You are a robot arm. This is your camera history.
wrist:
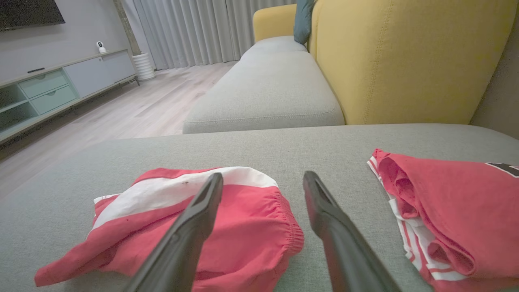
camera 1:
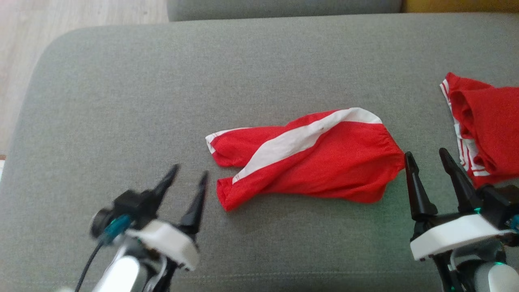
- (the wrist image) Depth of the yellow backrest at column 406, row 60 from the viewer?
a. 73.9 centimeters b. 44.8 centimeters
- b
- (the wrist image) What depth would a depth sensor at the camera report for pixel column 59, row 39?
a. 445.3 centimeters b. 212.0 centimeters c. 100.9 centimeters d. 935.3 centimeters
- b
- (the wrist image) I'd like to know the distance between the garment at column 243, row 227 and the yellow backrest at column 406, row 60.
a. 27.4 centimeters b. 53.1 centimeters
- b
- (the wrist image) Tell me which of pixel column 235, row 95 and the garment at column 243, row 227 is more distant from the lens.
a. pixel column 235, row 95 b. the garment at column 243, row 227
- a
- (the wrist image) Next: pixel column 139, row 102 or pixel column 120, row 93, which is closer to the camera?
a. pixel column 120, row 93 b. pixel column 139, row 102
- b
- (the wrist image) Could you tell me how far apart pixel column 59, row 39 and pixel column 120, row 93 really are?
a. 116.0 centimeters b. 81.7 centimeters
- b
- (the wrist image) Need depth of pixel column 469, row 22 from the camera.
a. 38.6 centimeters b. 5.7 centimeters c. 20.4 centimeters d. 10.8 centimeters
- a
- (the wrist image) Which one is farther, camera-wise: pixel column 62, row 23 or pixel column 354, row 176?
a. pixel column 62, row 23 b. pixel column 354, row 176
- a
